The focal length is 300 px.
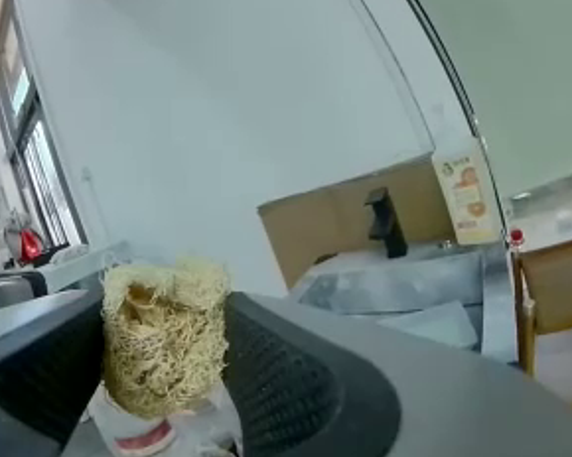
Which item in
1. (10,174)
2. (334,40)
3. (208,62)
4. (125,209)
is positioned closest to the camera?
(334,40)

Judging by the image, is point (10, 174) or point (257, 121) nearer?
point (257, 121)

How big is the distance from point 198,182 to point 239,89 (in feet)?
1.485

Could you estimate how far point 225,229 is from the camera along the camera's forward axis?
1.239 metres

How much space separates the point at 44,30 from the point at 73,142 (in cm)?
105.3

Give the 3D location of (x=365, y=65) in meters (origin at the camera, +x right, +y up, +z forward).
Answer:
(0.238, 0.415, 0.752)

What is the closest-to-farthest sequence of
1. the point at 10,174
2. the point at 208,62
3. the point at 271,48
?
the point at 271,48, the point at 208,62, the point at 10,174

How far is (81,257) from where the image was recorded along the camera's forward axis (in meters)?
1.153

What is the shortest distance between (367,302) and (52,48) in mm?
2541

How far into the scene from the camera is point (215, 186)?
1174 mm

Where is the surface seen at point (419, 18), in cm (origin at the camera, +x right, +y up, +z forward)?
(37.1, 48.2, 64.8)

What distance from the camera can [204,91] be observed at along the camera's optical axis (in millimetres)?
1019

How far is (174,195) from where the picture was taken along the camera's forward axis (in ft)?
4.378

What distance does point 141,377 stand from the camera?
103 millimetres

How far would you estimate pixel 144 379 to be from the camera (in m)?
0.103

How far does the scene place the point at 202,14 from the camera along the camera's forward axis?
878 millimetres

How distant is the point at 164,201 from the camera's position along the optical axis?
1.393m

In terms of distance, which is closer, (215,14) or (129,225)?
(215,14)

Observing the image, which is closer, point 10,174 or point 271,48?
point 271,48

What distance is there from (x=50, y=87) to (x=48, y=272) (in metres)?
1.747

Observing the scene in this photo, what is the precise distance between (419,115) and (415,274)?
1.242 ft

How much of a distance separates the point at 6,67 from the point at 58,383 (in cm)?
626.5

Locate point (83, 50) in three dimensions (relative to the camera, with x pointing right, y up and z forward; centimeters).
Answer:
(-118.2, 107.9, 129.1)
